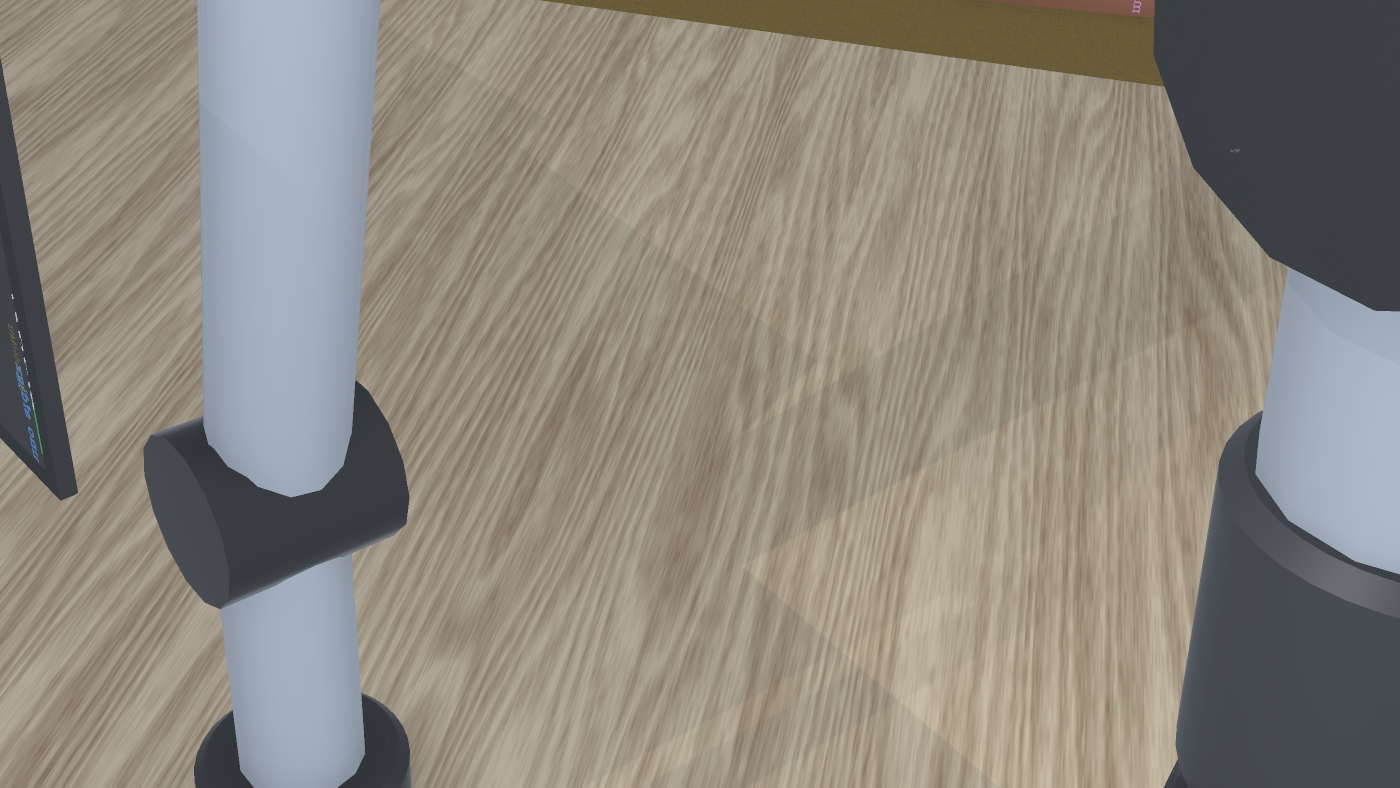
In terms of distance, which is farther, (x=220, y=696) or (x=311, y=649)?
(x=220, y=696)

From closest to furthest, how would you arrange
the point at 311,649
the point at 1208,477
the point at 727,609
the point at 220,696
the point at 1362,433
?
the point at 1362,433 < the point at 311,649 < the point at 220,696 < the point at 727,609 < the point at 1208,477

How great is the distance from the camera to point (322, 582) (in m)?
0.606

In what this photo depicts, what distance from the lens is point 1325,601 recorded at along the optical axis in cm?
22.2

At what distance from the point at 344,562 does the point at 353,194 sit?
161mm

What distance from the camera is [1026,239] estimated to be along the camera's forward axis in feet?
3.625

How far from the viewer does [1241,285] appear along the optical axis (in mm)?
1075

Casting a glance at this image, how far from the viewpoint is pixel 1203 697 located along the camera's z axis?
25.1cm

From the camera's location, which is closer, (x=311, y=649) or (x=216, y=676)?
(x=311, y=649)

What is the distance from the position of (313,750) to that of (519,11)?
2.666 feet

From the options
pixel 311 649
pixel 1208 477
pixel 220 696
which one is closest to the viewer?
pixel 311 649

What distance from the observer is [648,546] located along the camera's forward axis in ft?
2.762

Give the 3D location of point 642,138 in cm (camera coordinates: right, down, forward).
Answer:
(-3.8, -17.0, 118.4)

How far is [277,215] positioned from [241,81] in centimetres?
4.3

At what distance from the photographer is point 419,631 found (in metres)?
0.785

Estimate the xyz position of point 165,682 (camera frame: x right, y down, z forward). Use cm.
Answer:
(-22.6, 12.2, 75.0)

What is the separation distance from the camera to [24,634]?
76.8 cm

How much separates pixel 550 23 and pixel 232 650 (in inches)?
31.28

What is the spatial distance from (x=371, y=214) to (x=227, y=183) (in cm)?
59.8

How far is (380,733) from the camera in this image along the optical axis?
0.687 m

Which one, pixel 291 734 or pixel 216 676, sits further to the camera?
pixel 216 676

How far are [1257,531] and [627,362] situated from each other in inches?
29.37

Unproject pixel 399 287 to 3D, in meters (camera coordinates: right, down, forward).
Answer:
(-0.172, -0.061, 1.015)
